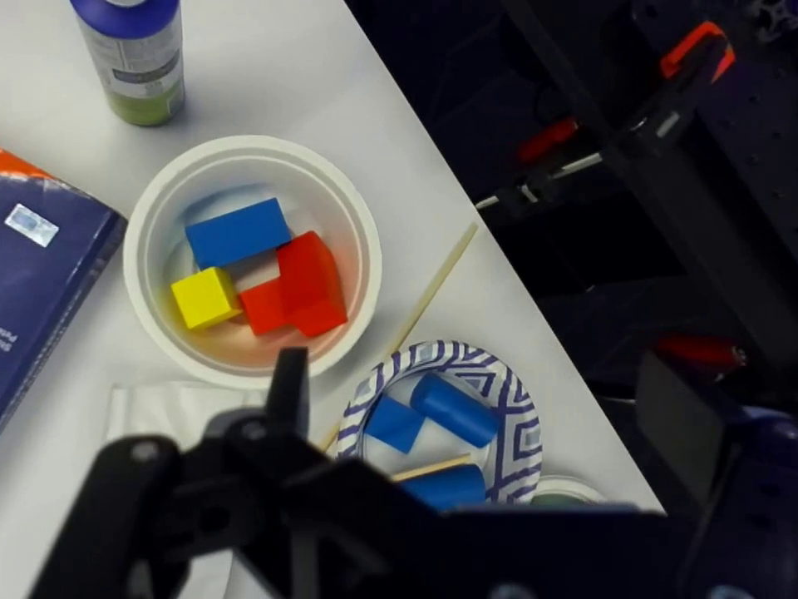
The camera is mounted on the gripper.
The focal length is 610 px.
Operator: To grab the stick located at (431, 468) from the side while staying clear of the yellow block located at (204, 299), approach from its left or right side, camera's view?
A: left
B: right
Robot: B
Operator: Would the stick located at (431, 468) have a smaller row number than the yellow block located at (204, 299) in an image array where row 0 is the top?
A: yes
B: no
Robot: B
Operator: If the photo is rotated 180 degrees, on which side of the stick located at (431, 468) does the blue block located at (238, 233) appear, right or left?
A: right
B: left
Robot: A
